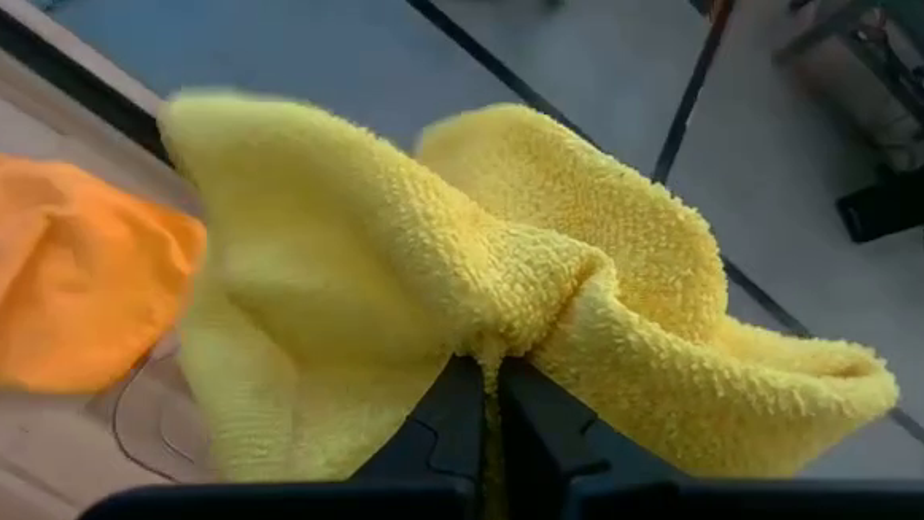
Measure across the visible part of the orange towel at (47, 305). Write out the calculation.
Actual size ≈ 15.6 cm
Edges: (34, 390), (70, 165)
Size in the image = √((70 − 34)² + (390 − 165)²) = 228 px
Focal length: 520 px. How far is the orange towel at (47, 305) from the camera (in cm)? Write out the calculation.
Distance = focal length × actual size / size in the image = 520 × 15.6 / 228 = 35.6 cm
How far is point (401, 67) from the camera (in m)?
1.640
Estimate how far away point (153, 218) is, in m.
0.386
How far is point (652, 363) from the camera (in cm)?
9.9
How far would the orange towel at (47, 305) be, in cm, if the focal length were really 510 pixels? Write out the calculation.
Distance = focal length × actual size / size in the image = 510 × 15.6 / 228 = 34.9 cm
